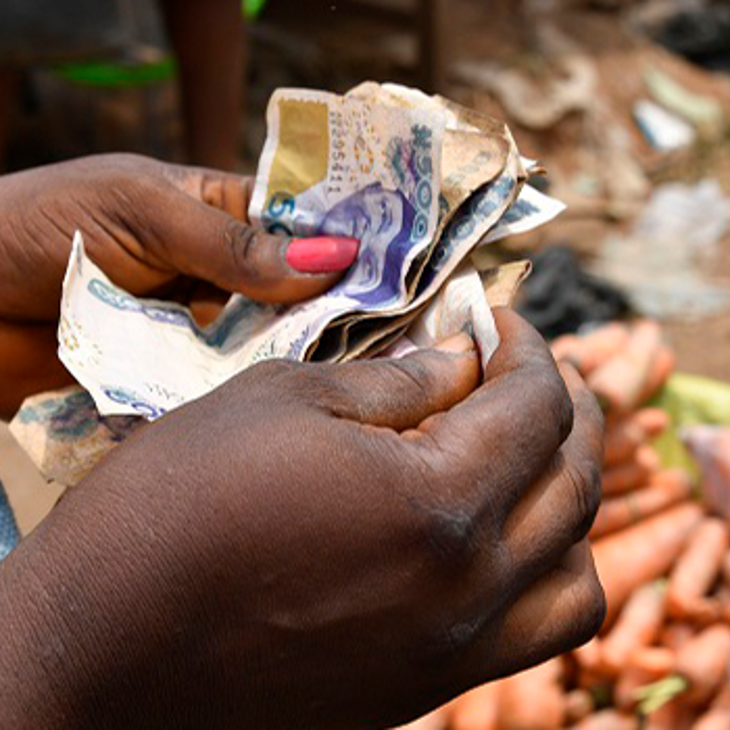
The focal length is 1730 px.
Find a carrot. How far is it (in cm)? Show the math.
Location: (641, 553)
Endpoints: (603, 587), (699, 505)
Span in pixels = √((699 − 603)² + (587 − 505)²) = 126 px
True span ≈ 9.9 cm
Depth = focal length × true span ÷ span in pixels = 1730 × 9.9 ÷ 126 = 135.9 cm
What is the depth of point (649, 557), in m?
1.35
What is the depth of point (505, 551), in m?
0.74
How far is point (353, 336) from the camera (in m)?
0.86
